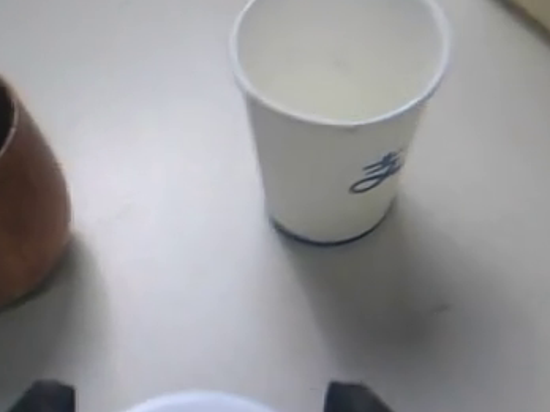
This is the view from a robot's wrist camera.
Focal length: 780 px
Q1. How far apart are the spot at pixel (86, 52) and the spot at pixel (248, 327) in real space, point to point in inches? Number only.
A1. 7.2

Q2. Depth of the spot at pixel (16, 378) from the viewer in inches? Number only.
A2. 11.4

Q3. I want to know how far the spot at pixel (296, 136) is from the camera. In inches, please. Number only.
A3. 10.0

